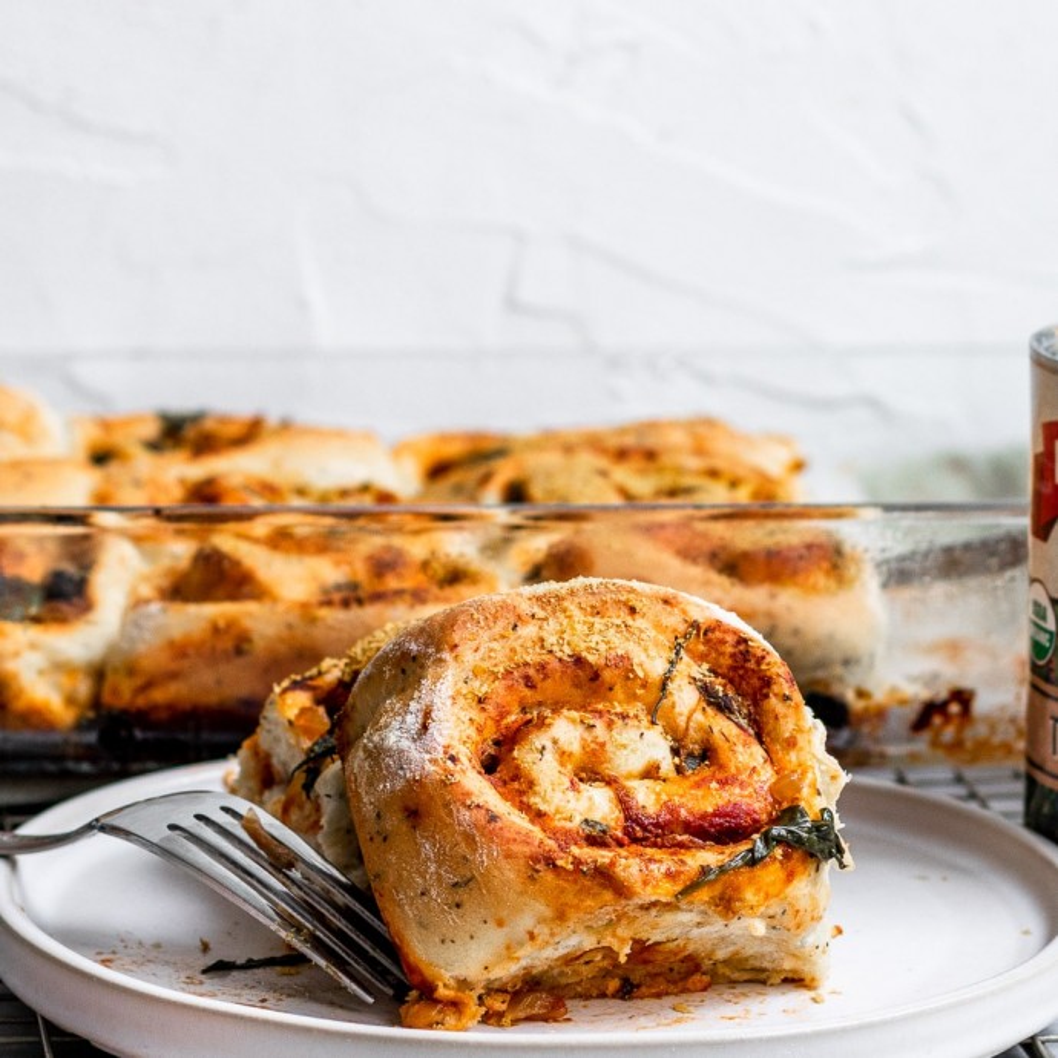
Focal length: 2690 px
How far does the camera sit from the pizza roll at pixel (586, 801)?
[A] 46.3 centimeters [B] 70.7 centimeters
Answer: [A] 46.3 centimeters
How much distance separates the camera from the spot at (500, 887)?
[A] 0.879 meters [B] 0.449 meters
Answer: [B] 0.449 meters
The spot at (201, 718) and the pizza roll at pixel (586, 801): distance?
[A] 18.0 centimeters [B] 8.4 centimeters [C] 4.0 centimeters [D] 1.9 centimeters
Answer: [A] 18.0 centimeters
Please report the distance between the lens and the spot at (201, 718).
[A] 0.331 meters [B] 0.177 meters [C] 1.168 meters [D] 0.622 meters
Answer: [D] 0.622 meters
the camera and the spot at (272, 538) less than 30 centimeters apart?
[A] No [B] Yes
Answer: [A] No
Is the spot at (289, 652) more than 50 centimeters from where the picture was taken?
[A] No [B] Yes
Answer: [B] Yes
